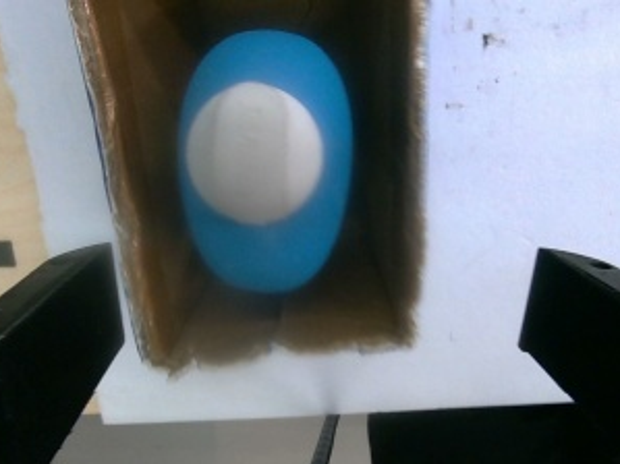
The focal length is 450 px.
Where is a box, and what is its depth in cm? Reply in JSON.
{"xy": [139, 61], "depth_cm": 16.4}
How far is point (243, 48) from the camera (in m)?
0.129
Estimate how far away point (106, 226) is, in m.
0.322
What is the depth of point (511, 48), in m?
0.269
